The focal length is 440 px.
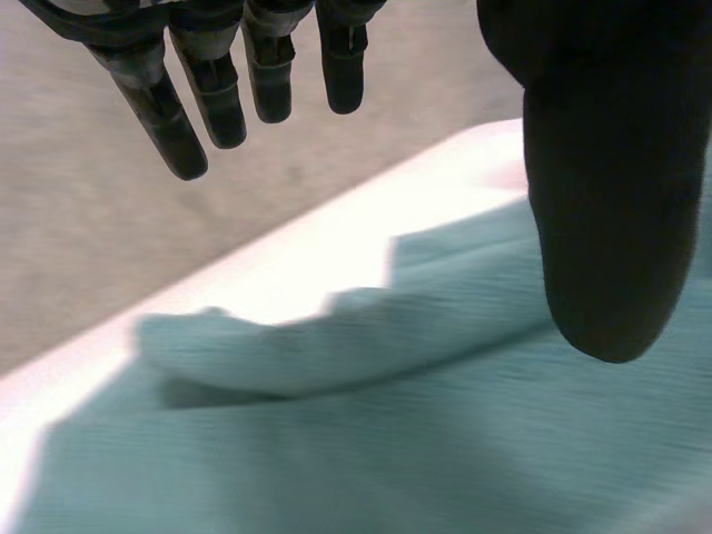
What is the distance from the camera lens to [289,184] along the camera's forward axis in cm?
77.0

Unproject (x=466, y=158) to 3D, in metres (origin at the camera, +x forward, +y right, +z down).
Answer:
(0.809, 0.203, -0.208)

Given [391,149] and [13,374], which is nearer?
[13,374]

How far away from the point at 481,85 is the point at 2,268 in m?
0.94

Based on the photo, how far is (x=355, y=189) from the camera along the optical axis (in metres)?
0.82

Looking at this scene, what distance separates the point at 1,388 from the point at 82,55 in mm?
450

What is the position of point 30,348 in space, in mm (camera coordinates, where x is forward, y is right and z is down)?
(604, -456, 109)

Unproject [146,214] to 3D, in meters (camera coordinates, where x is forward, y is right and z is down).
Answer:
(0.656, -0.318, -0.085)

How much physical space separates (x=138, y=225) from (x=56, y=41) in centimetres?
25.6

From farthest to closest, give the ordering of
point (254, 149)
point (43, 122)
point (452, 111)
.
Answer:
1. point (452, 111)
2. point (254, 149)
3. point (43, 122)

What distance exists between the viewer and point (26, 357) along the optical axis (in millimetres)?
603

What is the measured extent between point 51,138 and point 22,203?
9.4cm

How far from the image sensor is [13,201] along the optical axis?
0.57m

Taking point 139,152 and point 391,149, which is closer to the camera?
point 139,152

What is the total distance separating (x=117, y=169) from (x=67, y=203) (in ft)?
0.26

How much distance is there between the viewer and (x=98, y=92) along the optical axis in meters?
0.60

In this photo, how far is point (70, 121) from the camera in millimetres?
588

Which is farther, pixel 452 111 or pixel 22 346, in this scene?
pixel 452 111

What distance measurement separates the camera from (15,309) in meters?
0.59

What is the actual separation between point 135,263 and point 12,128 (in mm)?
226

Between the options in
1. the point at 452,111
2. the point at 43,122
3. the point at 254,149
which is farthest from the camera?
the point at 452,111

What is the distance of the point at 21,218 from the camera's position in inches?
22.69

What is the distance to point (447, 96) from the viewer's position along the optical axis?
928mm
